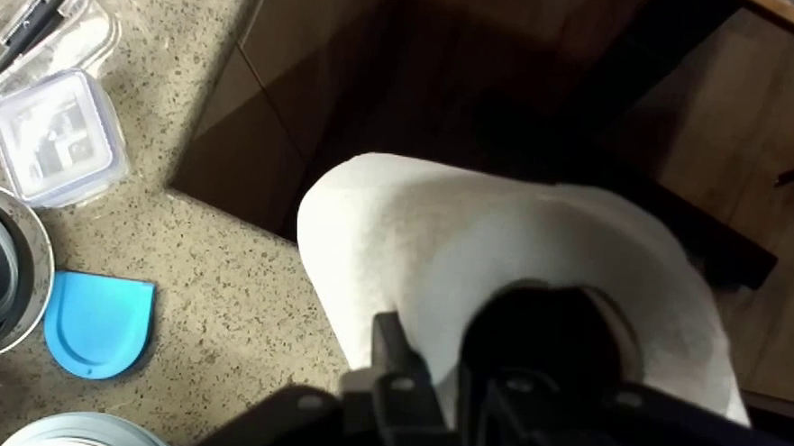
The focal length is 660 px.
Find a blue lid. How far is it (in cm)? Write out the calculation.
Location: (100, 305)
Edges: (45, 320), (149, 334)
Apparent size = sqrt((149 - 45)**2 + (334 - 320)**2) = 105 px
True size ~ 10.8 cm
Depth = focal length * true size / apparent size = 660 * 10.8 / 105 = 67.9 cm
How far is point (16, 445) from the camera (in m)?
0.555
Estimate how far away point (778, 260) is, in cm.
131.4
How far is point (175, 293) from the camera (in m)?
0.658
